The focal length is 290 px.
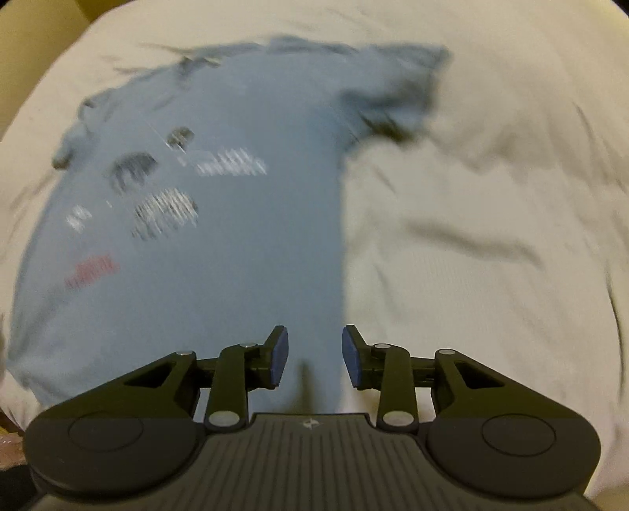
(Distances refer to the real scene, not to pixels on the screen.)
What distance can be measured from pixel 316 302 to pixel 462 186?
0.573ft

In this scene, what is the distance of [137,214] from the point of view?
0.904 ft

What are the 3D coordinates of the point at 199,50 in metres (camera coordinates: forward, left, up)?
(0.373, 0.190, 0.370)

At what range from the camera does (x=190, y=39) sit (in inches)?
15.54

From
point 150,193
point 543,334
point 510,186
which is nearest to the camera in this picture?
point 543,334

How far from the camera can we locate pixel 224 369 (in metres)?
0.080

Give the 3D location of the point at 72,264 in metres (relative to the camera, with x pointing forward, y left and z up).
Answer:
(0.261, 0.281, 0.001)

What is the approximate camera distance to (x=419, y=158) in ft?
0.854

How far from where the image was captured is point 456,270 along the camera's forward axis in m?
0.220

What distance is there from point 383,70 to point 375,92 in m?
0.040

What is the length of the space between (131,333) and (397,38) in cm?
47.7

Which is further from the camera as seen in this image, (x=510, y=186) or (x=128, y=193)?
(x=128, y=193)

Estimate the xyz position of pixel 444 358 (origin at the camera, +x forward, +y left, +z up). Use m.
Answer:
(0.085, -0.044, -0.030)

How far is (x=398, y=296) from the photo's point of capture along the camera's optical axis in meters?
0.219

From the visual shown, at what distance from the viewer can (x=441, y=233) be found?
0.761 feet

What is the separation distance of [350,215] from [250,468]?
223 millimetres

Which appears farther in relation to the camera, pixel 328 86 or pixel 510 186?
pixel 328 86

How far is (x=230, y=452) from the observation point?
1.76 inches

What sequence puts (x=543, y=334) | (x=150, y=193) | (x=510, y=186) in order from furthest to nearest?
(x=150, y=193), (x=510, y=186), (x=543, y=334)

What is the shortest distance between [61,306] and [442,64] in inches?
20.14

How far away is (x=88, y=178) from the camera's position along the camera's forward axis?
31.4 centimetres

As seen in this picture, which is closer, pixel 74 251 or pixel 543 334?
pixel 543 334

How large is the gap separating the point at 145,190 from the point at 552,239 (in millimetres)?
440
